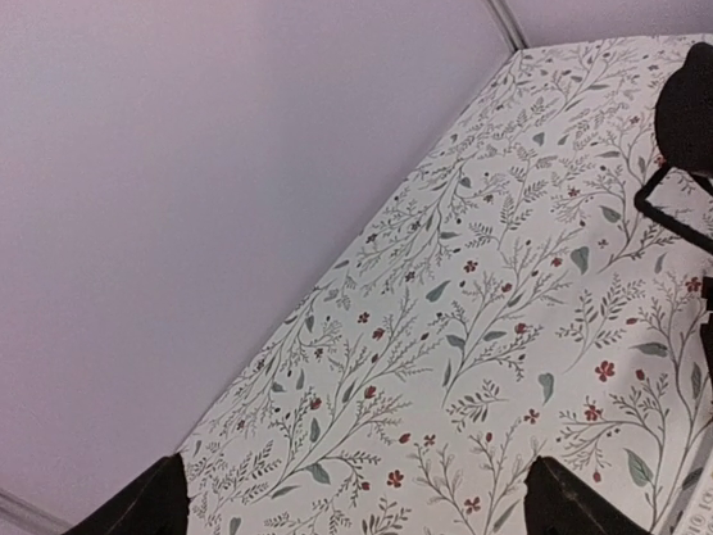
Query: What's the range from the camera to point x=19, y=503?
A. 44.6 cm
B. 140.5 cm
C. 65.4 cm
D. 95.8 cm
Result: A. 44.6 cm
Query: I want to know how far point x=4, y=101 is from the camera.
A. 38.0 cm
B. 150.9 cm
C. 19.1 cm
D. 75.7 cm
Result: A. 38.0 cm
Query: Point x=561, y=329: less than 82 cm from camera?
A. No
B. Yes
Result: B. Yes
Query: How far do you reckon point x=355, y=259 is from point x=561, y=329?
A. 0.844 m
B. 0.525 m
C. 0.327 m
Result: C. 0.327 m
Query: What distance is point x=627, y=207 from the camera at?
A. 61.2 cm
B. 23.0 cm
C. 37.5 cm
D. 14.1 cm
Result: C. 37.5 cm
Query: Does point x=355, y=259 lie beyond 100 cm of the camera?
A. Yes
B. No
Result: B. No
